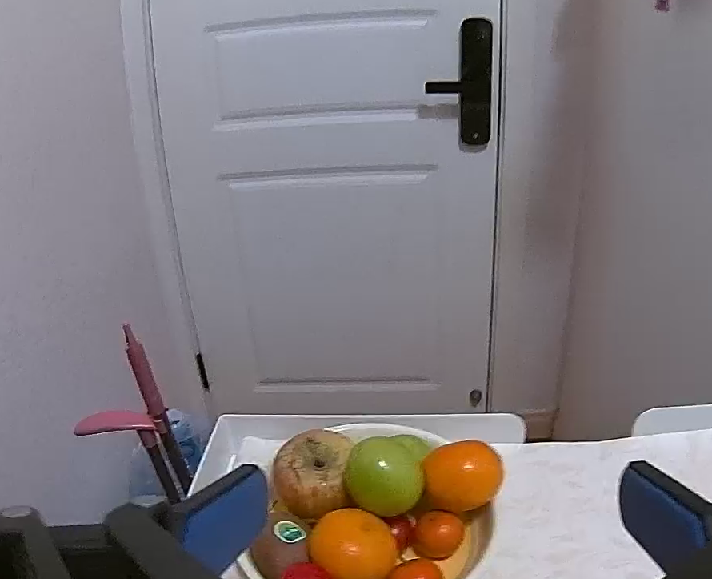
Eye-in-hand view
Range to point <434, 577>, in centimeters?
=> 34.9
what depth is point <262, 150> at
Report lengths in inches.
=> 50.4
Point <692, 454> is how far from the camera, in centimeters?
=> 46.2
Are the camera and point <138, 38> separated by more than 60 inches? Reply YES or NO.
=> NO
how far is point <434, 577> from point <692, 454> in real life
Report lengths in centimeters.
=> 28.2
